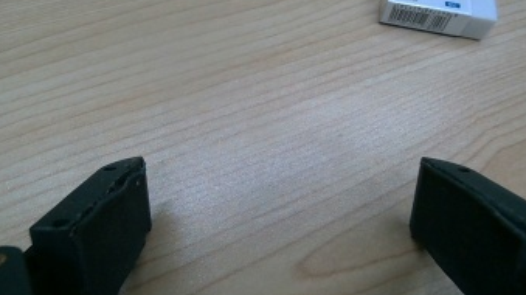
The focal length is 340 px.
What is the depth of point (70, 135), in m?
0.118
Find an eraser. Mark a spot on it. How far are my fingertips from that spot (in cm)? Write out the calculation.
Where the fingertips would meet: at (277, 179), depth: about 11.4 cm
Eraser: at (436, 6), depth: about 13.4 cm
Ahead = object depth - fingertip depth = 13.4 - 11.4 = 2.0 cm
Right of the fingertips: about 6.6 cm
Down from the fingertips: about -6.8 cm
Distance = sqrt(ahead^2 + right^2 + down^2) = sqrt(2.0^2 + 6.6^2 + (-6.8)^2) = 9.7 cm
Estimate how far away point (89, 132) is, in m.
0.119
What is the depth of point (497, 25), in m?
0.145
